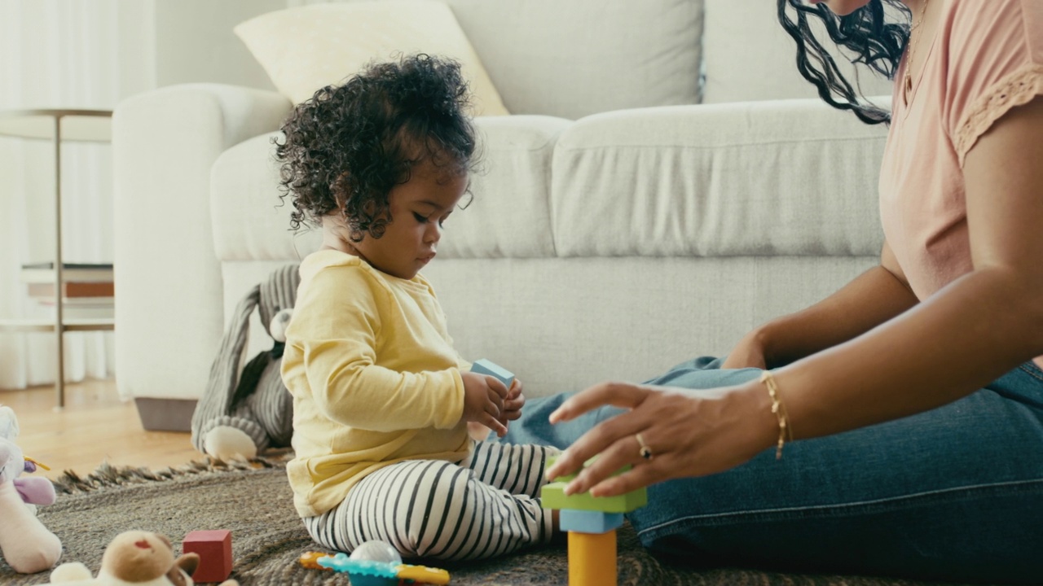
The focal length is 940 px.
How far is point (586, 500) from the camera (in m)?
0.66
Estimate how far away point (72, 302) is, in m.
2.37
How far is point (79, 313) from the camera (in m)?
2.40
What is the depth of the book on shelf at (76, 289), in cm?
236.7
